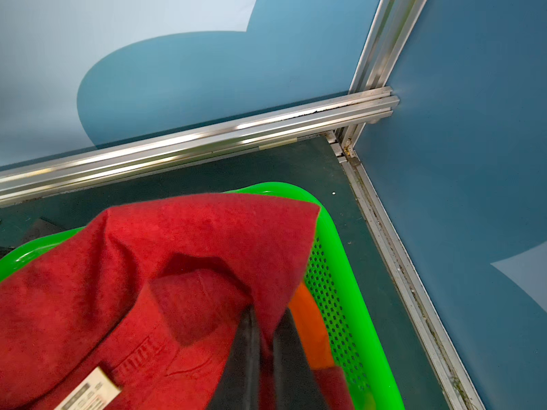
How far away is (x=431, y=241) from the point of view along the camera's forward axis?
339mm

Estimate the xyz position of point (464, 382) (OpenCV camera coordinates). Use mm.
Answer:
(245, 214, 326)

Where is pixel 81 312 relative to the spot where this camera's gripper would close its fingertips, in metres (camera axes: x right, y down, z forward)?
(-0.098, 0.007, 0.022)

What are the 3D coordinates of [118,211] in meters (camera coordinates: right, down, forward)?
(-0.083, 0.003, 0.116)

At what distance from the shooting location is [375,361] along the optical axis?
20.4 cm

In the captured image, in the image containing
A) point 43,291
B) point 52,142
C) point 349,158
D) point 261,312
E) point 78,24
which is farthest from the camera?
point 349,158

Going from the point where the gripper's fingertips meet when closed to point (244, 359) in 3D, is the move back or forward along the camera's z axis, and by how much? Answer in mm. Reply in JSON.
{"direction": "back", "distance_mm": 25}

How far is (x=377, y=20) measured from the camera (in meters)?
0.281

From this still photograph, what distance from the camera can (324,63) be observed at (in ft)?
1.039

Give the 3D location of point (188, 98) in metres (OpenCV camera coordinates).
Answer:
(-0.117, -0.136, 0.302)

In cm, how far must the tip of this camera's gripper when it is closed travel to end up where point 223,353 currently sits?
2.6

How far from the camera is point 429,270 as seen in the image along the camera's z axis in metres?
0.355

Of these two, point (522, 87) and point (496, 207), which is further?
point (496, 207)

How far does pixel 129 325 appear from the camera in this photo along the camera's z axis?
124mm

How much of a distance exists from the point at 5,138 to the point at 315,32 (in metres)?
0.410

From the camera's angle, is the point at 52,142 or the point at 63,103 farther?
the point at 52,142

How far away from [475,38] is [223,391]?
12.54 inches

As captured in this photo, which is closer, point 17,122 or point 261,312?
point 261,312

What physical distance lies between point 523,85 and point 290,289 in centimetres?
25.4

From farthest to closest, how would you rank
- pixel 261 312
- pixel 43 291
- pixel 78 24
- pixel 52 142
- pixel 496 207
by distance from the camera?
1. pixel 52 142
2. pixel 496 207
3. pixel 78 24
4. pixel 43 291
5. pixel 261 312

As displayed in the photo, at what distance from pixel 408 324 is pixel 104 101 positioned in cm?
46.1

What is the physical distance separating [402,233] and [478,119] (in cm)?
19.4

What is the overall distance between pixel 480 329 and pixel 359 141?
0.978 feet

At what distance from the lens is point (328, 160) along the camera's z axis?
40.4 centimetres

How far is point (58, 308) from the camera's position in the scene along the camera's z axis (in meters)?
0.115

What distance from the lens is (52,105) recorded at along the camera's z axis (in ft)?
0.818

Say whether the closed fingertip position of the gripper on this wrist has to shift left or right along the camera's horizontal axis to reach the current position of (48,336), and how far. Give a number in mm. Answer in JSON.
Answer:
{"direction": "left", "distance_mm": 114}
